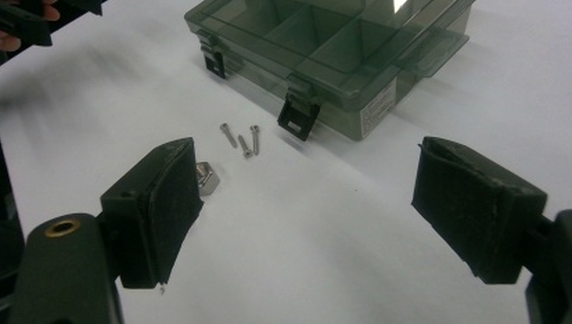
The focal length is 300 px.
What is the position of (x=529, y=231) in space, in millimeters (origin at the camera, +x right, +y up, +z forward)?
(57, -16, 70)

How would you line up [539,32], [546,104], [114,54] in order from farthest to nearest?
[114,54] → [539,32] → [546,104]

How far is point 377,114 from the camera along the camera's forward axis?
0.193 meters

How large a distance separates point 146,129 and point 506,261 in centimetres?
26.8

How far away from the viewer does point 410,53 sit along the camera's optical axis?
7.01 inches

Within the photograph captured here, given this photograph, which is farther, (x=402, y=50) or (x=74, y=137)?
(x=74, y=137)

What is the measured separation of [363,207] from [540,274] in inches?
4.04

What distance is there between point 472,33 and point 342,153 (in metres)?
0.144

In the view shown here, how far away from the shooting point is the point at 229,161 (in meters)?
0.217

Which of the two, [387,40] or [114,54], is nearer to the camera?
[387,40]

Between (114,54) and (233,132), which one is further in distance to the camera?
(114,54)

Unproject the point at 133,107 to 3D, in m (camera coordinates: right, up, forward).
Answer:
(-0.149, 0.053, 0.292)

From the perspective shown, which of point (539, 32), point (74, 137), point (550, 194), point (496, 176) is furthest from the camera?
point (74, 137)

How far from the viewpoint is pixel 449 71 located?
21.3cm

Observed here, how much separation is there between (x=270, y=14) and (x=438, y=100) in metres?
0.163

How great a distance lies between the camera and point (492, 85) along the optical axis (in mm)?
197

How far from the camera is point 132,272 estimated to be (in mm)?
73

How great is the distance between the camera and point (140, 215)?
68 mm

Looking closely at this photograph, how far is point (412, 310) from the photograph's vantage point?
133 mm

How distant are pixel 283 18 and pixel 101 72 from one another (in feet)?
0.766

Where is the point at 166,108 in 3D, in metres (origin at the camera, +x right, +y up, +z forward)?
(-0.109, 0.049, 0.276)

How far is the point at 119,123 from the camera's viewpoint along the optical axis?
0.931 feet

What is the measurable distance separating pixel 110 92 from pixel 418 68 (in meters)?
0.306
